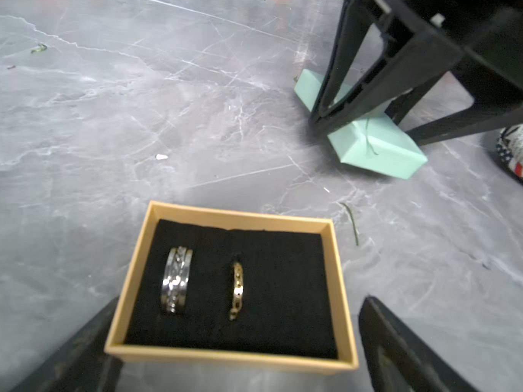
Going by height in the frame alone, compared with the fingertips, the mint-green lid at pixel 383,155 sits higher.
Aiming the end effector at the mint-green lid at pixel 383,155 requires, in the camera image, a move up.
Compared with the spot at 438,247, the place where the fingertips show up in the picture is lower.
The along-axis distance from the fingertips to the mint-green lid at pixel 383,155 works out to 66 millimetres.
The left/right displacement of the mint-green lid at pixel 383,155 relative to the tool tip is 73 millimetres right.
